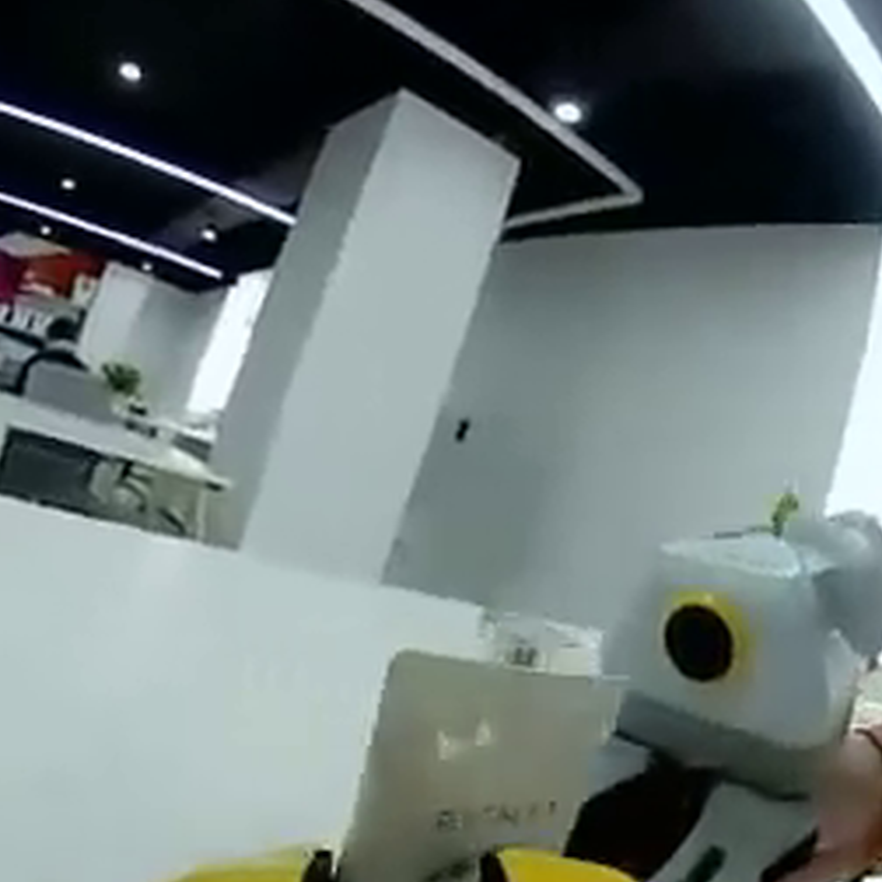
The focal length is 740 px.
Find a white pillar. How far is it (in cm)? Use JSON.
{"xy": [369, 309], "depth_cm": 281.9}
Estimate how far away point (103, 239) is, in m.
4.80
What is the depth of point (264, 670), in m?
0.66
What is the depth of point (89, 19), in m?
2.86
